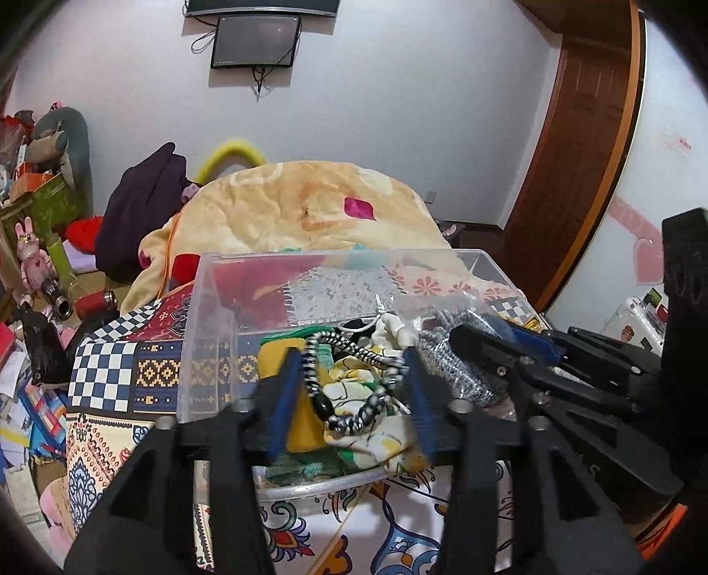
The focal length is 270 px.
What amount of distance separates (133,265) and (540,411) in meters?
0.768

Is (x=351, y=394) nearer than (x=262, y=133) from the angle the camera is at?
Yes

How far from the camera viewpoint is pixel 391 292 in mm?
247

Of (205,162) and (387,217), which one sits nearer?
(387,217)

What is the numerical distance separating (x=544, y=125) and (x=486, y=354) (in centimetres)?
242.7

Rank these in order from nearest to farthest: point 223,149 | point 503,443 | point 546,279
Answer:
1. point 503,443
2. point 223,149
3. point 546,279

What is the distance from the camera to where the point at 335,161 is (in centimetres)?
143.5

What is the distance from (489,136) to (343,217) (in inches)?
65.22

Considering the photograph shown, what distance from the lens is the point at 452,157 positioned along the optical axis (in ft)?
5.376

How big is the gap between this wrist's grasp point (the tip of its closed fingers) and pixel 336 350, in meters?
0.023

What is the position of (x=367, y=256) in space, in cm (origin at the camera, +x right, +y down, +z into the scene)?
(1.0, -2.4, 21.7)

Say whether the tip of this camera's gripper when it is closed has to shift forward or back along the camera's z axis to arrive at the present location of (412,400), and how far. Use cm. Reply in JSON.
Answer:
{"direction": "back", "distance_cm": 4.1}

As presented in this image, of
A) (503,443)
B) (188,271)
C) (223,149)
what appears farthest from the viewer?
(223,149)

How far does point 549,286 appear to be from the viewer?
1.180m

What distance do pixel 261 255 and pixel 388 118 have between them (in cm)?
151.0

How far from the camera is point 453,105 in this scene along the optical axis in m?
1.365

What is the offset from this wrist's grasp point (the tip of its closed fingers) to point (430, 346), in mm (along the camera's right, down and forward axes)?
(45, 2, 25)

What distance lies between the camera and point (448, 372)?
137 mm

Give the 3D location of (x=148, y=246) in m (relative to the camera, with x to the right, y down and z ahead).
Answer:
(-0.456, -0.088, 0.472)

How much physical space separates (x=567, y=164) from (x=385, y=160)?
4.597 feet

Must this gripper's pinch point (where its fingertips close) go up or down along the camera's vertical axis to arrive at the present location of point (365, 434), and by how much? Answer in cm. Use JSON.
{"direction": "down", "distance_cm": 2.4}

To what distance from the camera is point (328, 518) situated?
12.5 cm

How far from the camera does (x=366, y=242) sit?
1.816 ft

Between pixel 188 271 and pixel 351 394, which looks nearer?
pixel 351 394

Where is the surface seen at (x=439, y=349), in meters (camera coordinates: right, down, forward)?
(0.049, 0.037, 0.150)

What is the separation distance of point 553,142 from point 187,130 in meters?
2.464

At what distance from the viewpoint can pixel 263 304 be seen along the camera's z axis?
0.220 m
